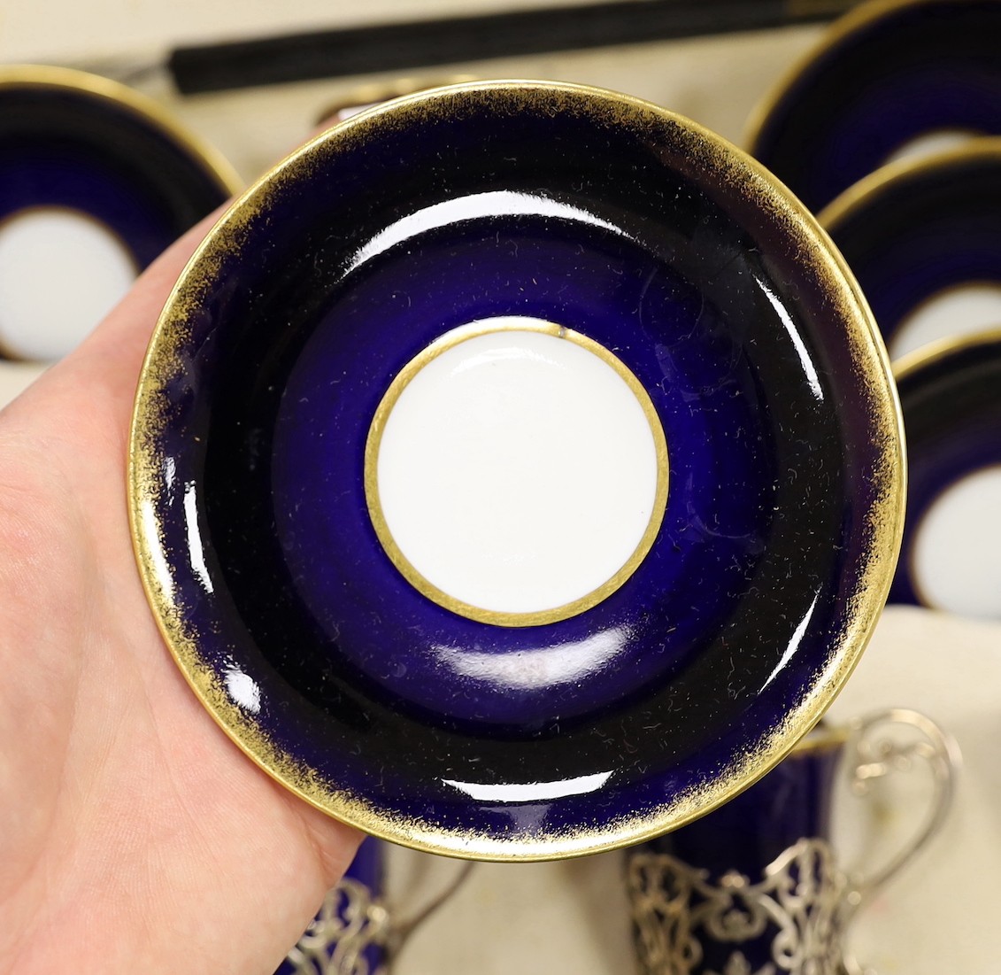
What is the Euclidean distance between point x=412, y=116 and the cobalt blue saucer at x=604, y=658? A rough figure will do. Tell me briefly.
Somewhere around 3in.
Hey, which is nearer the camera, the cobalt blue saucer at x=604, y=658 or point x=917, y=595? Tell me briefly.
the cobalt blue saucer at x=604, y=658
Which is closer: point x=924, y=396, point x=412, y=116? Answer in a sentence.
Point x=412, y=116 sits closer.
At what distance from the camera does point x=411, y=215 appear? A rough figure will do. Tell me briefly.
9in or so.
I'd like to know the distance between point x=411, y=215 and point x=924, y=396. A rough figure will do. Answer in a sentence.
I get 4in.
